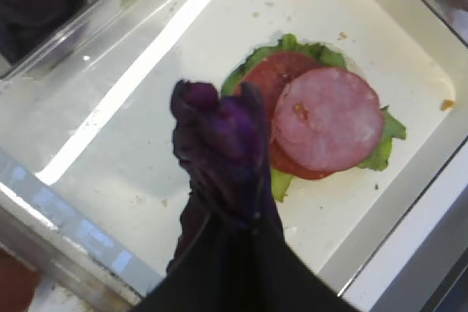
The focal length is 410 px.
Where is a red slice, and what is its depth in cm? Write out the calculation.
Pixel: (328, 120)
Edge pixels: (290, 82), (365, 157)
Apparent size = √((365 − 290)² + (157 − 82)²) = 106 px
Physical size ≈ 6.1 cm
Depth = focal length × physical size / apparent size = 410 × 6.1 / 106 = 23.6 cm
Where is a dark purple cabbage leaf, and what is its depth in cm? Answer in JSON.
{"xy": [18, 2], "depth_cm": 22.9}
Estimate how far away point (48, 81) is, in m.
0.255
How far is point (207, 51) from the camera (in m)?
0.268
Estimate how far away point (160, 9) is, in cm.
26.3
